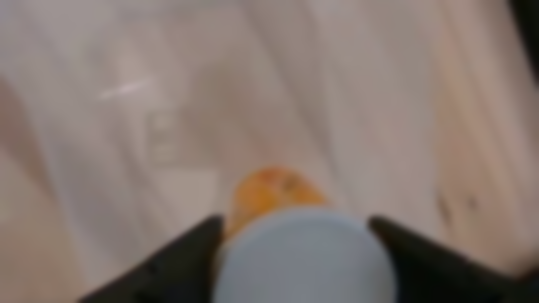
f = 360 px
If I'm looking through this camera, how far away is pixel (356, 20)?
around 194 mm

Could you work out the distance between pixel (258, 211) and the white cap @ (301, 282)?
around 22 mm

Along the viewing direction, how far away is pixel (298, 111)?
around 198 mm

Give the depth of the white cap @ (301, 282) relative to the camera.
around 82 mm

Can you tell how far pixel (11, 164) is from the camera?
around 182 mm

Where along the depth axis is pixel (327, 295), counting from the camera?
around 83 mm

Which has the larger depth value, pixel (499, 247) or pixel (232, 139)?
pixel (499, 247)

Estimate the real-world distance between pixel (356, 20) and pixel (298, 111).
around 57 mm

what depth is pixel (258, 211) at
around 95 mm

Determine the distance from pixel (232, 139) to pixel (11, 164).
around 116 mm

